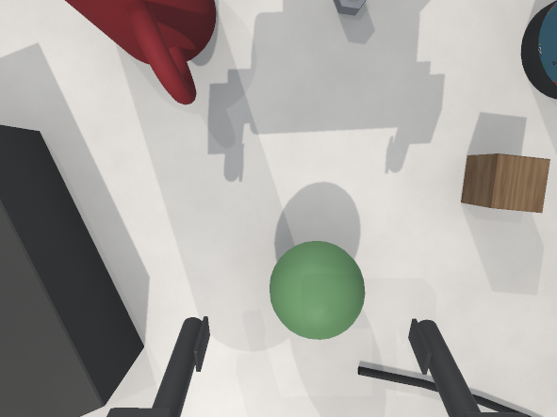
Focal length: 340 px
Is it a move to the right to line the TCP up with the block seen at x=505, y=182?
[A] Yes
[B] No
[A]
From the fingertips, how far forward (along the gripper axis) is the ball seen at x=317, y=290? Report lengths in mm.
27 millimetres
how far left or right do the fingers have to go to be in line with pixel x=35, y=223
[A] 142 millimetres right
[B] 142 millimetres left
[B]
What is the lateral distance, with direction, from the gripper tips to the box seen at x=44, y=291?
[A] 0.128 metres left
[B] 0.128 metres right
[A]
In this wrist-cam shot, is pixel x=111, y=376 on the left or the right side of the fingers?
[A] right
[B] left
[B]
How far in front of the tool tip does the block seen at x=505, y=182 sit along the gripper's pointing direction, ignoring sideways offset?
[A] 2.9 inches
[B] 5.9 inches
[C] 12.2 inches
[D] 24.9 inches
[A]
